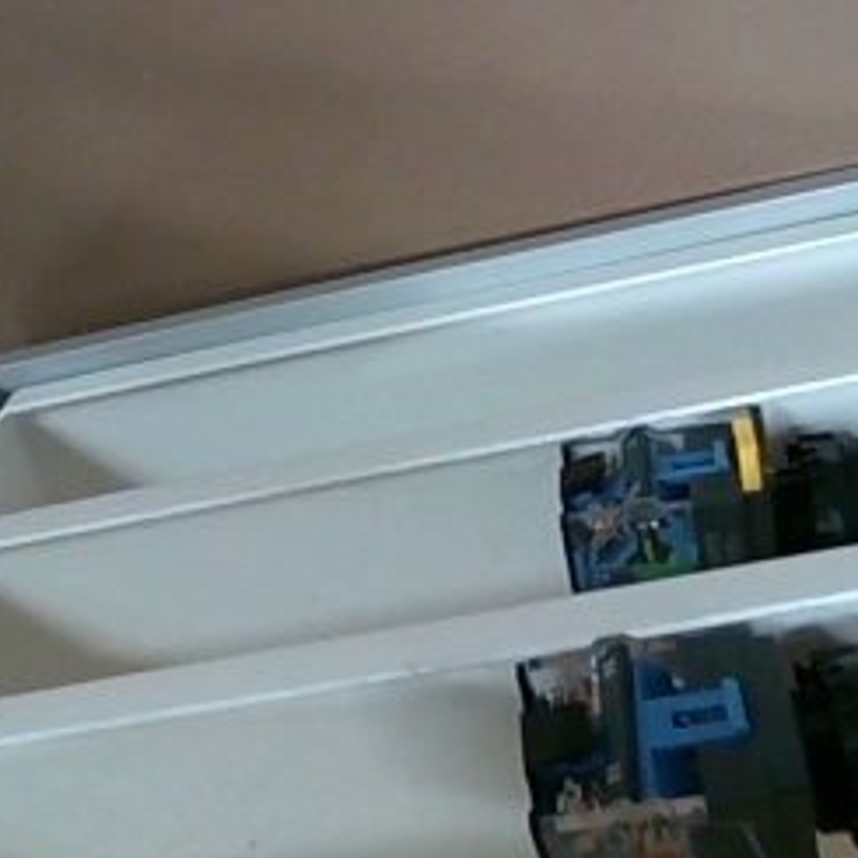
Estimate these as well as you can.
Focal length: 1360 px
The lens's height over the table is 322 mm.
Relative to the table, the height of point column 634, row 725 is 171 mm.
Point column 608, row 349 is 26 mm above the table.
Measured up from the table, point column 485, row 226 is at 0 mm.
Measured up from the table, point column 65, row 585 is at 94 mm.
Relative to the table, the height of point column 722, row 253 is 17 mm.
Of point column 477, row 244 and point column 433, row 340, point column 477, row 244 is lower.
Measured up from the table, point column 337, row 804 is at 161 mm.
